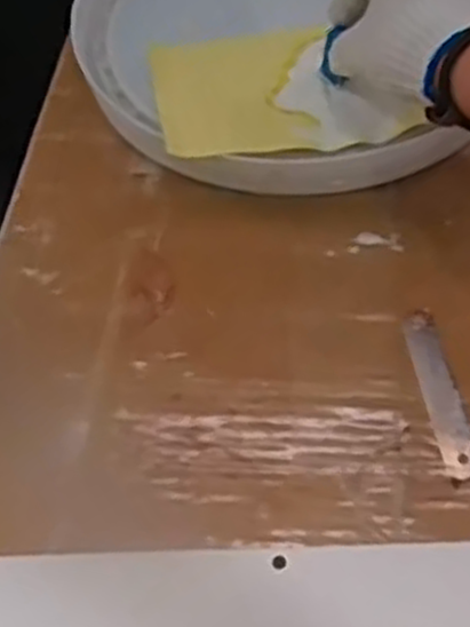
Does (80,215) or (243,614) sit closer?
(243,614)

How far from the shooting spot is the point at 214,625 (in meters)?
0.382

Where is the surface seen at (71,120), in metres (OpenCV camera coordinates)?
(-0.107, -0.126, 0.592)

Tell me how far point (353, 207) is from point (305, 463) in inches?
6.63

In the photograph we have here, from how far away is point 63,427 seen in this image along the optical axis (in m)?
0.462

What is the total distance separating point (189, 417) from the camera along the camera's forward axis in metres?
0.460

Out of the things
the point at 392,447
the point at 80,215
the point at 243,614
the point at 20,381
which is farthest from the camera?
the point at 80,215

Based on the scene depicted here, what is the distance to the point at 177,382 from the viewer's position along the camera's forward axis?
0.473m

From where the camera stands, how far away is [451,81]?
1.399 ft

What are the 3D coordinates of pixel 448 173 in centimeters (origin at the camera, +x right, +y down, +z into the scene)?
(13.0, -8.5, 53.8)

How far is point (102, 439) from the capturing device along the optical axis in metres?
0.457

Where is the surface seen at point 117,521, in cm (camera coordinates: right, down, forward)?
(-5.3, 9.4, 42.6)

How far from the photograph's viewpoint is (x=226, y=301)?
499 millimetres

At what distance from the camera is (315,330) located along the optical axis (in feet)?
1.592

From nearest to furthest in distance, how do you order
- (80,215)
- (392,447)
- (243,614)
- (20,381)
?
1. (243,614)
2. (392,447)
3. (20,381)
4. (80,215)

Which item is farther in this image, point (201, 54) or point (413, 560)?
point (201, 54)

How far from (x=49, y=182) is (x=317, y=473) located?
9.94 inches

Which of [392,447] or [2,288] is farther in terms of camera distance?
[2,288]

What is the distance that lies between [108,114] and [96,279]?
12.9 cm

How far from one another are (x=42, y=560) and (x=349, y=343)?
0.603 ft

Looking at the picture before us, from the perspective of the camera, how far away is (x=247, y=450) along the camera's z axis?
17.51 inches

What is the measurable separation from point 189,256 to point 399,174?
131 millimetres

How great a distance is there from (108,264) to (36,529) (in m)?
0.155
